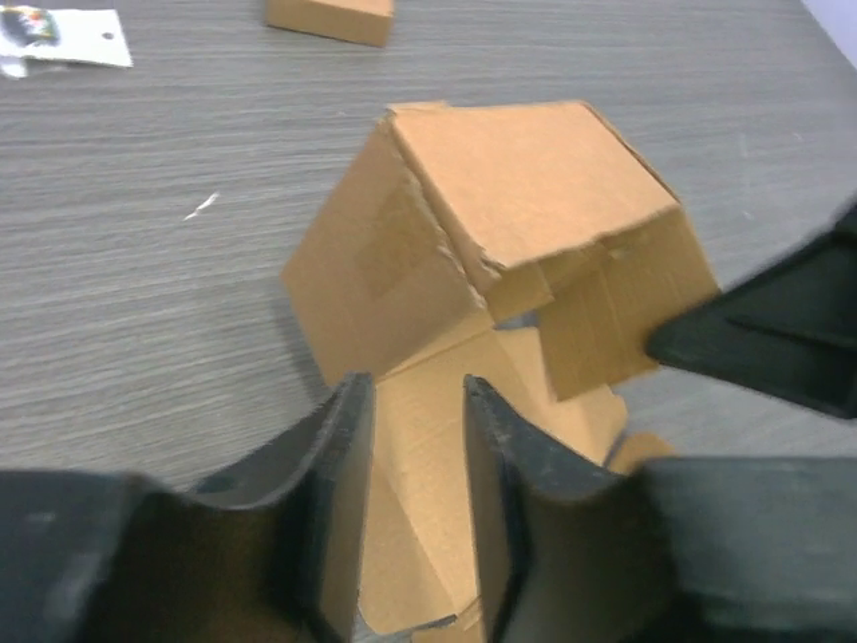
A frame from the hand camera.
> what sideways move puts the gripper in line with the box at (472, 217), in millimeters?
Right 16 mm
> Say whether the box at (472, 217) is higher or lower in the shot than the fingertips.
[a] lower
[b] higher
[b] higher
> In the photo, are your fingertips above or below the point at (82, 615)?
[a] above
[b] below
[a] above
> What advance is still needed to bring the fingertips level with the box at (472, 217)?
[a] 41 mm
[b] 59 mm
[a] 41 mm
